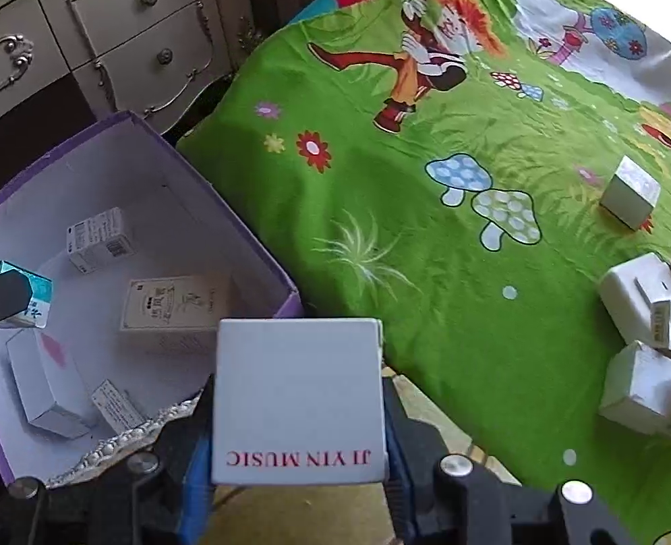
At what distance from the camera does the cream dresser seen at 26,33 appear?
A. 0.062 metres B. 0.372 metres C. 0.204 metres D. 0.112 metres
Answer: B. 0.372 metres
Quick one: depth of point 330,472?
A. 0.054 metres B. 0.084 metres
Answer: B. 0.084 metres
Along the viewing direction, how far away is point 161,400?
A. 0.313 metres B. 0.682 metres
Answer: A. 0.313 metres
Please compare point 71,34 and the green cartoon cloth seen at 431,262 and say which is nearer to the camera.
A. point 71,34 B. the green cartoon cloth seen at 431,262
Answer: B. the green cartoon cloth seen at 431,262
With point 613,400 as zero, what's the depth of point 164,401?
A. 0.507 metres B. 1.067 metres C. 0.241 metres D. 0.115 metres
Answer: D. 0.115 metres
What's the camera depth reading for point 100,316?
A. 0.241 metres B. 0.366 metres
Answer: B. 0.366 metres
how far is it the cream dresser seen at 26,33 to the green cartoon cloth seen at 431,262
A. 0.579 metres B. 0.291 metres C. 1.151 metres D. 0.147 metres
Answer: A. 0.579 metres
How far is point 307,194 from where the picture was taken?
A. 0.473 metres B. 1.258 metres C. 0.290 metres D. 0.772 metres
Answer: C. 0.290 metres
